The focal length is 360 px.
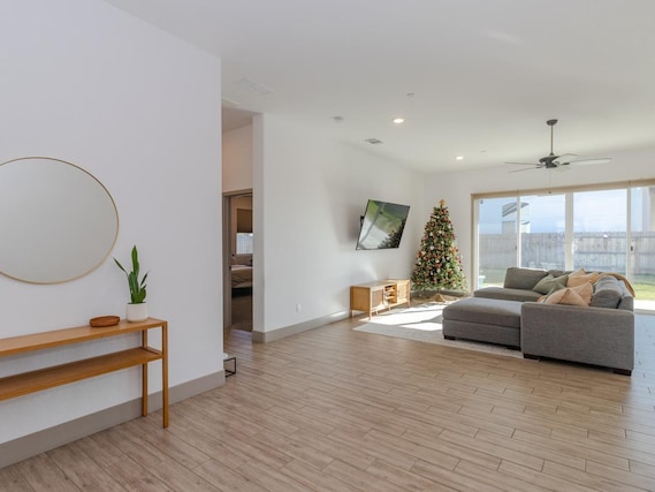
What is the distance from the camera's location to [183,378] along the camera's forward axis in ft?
10.6

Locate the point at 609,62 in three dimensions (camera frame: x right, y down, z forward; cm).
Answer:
(274, -178, 357)

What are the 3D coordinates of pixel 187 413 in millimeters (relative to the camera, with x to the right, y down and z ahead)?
(-1152, 1370, 2967)

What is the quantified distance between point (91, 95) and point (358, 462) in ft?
10.5

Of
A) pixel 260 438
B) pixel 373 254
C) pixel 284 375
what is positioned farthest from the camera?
pixel 373 254

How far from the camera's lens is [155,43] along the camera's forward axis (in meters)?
3.06

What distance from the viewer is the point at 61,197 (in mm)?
2511

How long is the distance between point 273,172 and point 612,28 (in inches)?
152

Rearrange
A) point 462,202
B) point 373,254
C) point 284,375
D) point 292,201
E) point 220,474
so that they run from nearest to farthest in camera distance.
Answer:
1. point 220,474
2. point 284,375
3. point 292,201
4. point 373,254
5. point 462,202

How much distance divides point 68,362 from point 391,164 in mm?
6888

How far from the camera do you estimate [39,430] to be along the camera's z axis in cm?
238

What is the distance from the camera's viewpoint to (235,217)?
791 centimetres

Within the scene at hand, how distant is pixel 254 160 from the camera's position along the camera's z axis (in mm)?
5111

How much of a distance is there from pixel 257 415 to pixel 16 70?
296 cm

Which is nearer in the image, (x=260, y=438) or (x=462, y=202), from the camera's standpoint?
(x=260, y=438)

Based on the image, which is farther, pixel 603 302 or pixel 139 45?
pixel 603 302

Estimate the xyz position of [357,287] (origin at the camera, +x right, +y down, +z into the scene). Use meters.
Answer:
(0.55, 0.76, 6.67)

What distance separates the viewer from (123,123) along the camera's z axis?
2.85 metres

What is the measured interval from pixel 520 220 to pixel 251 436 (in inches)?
307

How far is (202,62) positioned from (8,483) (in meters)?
3.45

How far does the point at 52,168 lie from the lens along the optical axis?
247cm

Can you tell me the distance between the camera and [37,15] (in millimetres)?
2409

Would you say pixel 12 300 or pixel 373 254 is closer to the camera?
pixel 12 300
